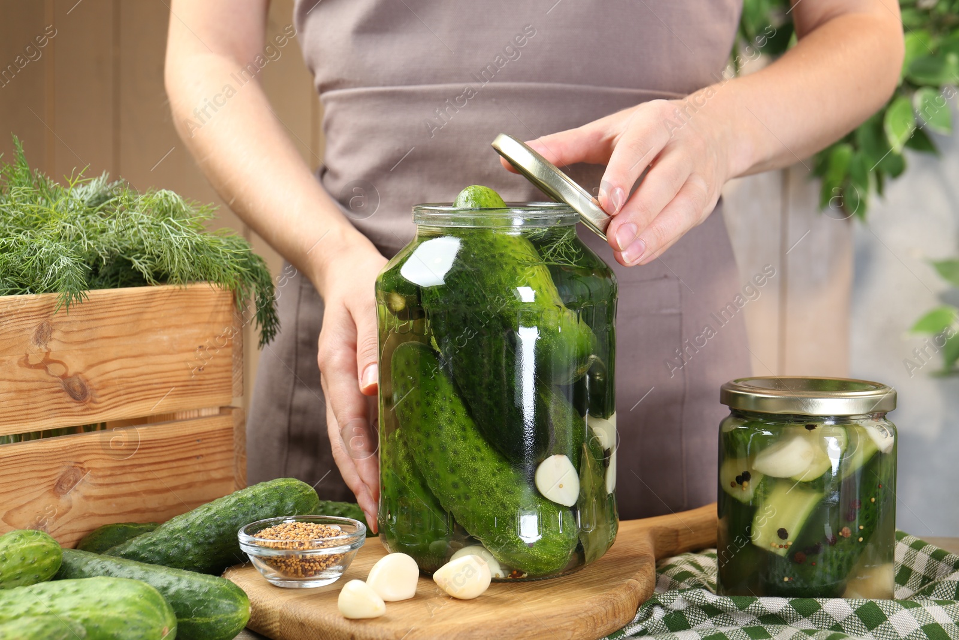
| width of the cucumber at (476,471) in scene | 43 mm. |
| the cucumber at (476,471) span | 154 mm. |
| the metal jar lid at (808,395) vs the small glass bowl at (303,552) bigger | The metal jar lid. |
| the metal jar lid at (808,395) depth value | 760 mm. |
| distance from the metal jar lid at (808,395) to the small glass bowl at (303,552) | 306 mm. |
| estimated depth of the small glass bowl at (303,552) | 768 mm. |
| range to the cucumber at (476,471) | 747 mm. |
